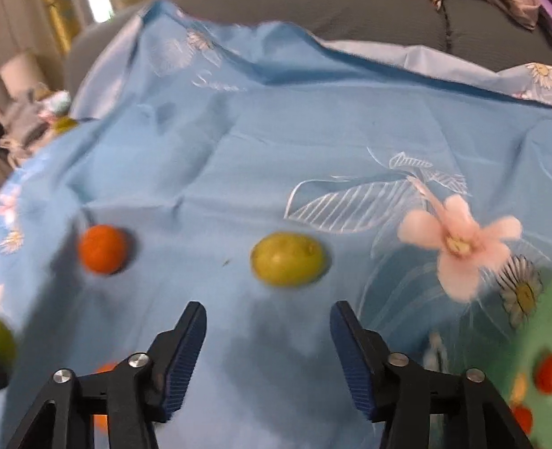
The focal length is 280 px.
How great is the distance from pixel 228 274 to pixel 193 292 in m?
0.029

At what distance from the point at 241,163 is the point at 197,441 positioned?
0.723ft

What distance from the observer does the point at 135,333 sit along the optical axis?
6.63 inches

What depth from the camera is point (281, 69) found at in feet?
1.200

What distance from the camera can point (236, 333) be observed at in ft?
0.538

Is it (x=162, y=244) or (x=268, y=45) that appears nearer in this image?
(x=162, y=244)

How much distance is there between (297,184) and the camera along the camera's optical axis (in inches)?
7.69

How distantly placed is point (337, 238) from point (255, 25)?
1.127 ft

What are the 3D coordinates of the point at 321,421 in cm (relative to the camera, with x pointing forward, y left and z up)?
(12.2, -2.5, -10.7)

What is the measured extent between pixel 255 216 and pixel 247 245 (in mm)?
22

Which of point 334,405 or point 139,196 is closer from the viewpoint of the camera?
point 334,405

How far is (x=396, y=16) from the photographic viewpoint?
1.030ft

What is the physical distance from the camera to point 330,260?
182 millimetres

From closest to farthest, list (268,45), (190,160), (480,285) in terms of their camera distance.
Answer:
(480,285) < (190,160) < (268,45)

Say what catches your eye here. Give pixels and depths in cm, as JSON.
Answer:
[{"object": "yellow-green fruit", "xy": [288, 259], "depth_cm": 16.2}]

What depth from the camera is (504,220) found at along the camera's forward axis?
0.511ft

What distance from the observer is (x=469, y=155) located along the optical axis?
0.233 metres

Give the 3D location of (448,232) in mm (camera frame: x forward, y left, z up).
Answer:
(166, -120, -4)
